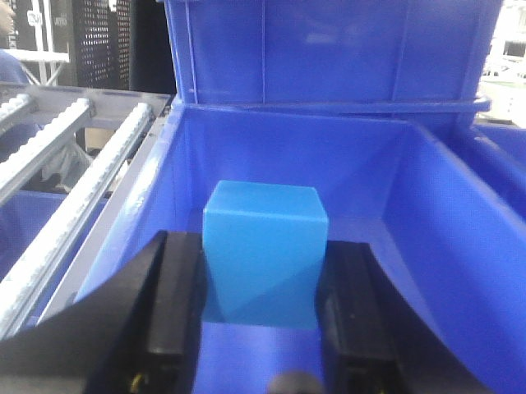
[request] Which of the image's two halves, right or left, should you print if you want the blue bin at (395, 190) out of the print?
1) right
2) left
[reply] 2
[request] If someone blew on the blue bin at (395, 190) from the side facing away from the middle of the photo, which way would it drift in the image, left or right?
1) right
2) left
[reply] 2
